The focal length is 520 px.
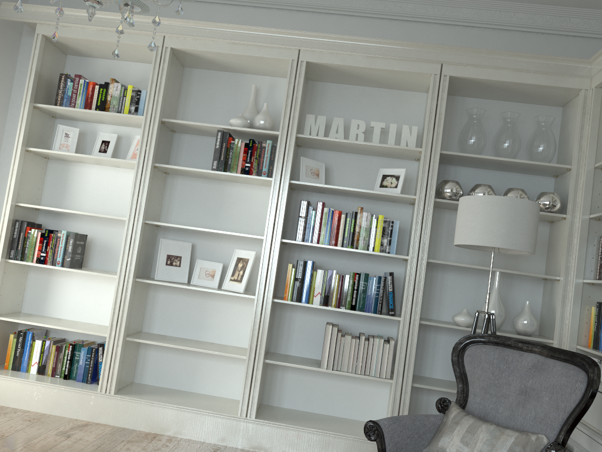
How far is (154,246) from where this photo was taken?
3.96 meters

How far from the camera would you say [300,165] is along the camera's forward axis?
12.0ft

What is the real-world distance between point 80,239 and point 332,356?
2.00m

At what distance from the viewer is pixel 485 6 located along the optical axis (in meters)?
3.84

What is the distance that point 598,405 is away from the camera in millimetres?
2862

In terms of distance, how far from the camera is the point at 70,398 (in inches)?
139

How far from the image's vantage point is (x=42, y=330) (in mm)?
3881

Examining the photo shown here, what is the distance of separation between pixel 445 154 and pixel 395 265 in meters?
0.87

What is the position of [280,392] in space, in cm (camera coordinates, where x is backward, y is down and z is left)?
(-379, 121, 15)

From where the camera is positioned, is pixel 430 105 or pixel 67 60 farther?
pixel 67 60

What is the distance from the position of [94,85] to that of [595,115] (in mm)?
3497

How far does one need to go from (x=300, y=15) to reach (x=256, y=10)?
0.35m

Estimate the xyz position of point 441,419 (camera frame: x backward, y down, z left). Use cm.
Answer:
(-256, 95, -69)

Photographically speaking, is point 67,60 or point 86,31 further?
point 67,60

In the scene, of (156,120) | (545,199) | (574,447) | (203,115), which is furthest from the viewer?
(203,115)

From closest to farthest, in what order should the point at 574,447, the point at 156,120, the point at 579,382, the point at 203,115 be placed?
the point at 579,382, the point at 574,447, the point at 156,120, the point at 203,115

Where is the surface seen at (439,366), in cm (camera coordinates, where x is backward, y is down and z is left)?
(-371, 100, -98)

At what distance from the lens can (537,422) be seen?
2.28 m

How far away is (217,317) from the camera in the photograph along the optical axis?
12.7 feet

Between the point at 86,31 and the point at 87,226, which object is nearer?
the point at 86,31

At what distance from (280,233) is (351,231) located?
0.48m

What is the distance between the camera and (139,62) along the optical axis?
410 cm

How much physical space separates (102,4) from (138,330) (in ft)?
8.83
